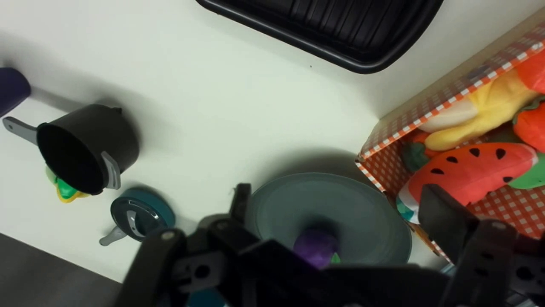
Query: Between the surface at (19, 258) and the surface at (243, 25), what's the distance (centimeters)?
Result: They're about 127.7 cm apart.
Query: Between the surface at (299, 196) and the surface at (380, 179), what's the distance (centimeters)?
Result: They're about 17.6 cm apart.
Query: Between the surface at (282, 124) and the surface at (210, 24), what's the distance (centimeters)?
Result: They're about 15.4 cm apart.
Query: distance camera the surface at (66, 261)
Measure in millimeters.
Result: The depth is 1171 mm.
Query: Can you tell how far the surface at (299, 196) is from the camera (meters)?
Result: About 0.482 m from the camera.
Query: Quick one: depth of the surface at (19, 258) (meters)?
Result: I'd estimate 1.128 m.
